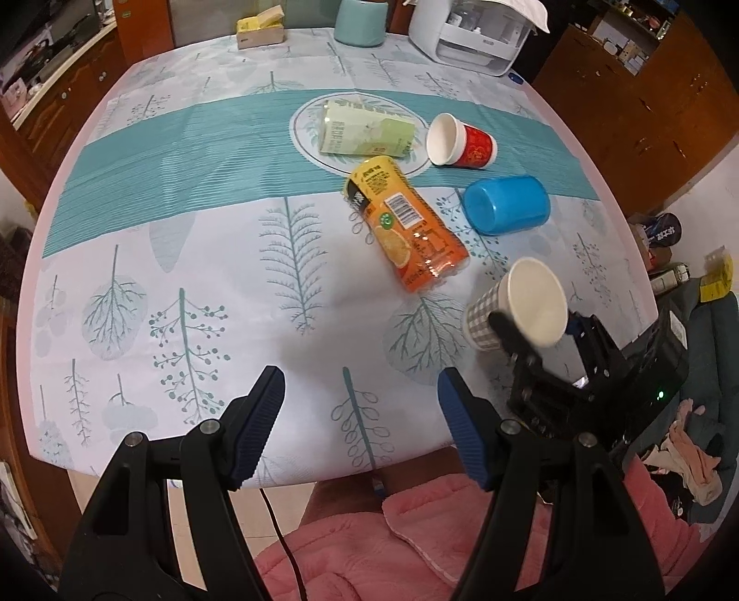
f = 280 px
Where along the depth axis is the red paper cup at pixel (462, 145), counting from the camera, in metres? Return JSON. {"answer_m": 0.302}
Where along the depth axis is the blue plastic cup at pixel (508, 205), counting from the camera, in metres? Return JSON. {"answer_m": 0.278}
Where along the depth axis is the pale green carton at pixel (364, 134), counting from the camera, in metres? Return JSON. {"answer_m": 0.284}
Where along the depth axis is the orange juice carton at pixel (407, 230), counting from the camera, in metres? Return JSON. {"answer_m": 0.235}
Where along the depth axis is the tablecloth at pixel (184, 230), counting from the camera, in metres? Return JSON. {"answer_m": 0.257}
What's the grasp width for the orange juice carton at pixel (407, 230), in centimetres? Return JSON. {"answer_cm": 5.7}
